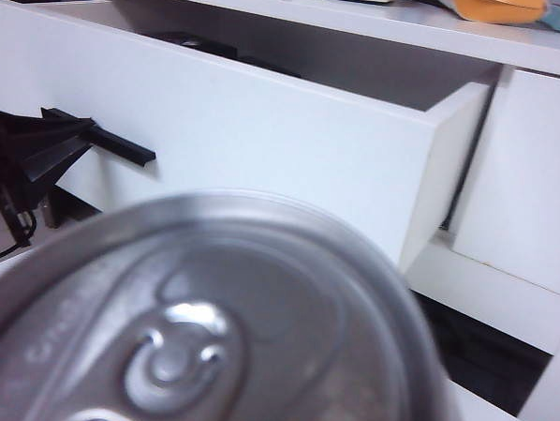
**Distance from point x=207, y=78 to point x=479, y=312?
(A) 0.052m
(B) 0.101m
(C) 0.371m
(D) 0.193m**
(C) 0.371m

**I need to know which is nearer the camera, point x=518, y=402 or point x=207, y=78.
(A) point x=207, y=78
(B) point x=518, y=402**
(A) point x=207, y=78

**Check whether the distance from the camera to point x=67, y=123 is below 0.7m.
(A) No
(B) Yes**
(B) Yes

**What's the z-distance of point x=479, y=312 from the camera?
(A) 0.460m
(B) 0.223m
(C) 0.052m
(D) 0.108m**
(A) 0.460m

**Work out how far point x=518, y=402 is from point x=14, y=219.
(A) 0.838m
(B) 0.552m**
(B) 0.552m

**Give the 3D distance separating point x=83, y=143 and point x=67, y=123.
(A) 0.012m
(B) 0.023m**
(B) 0.023m

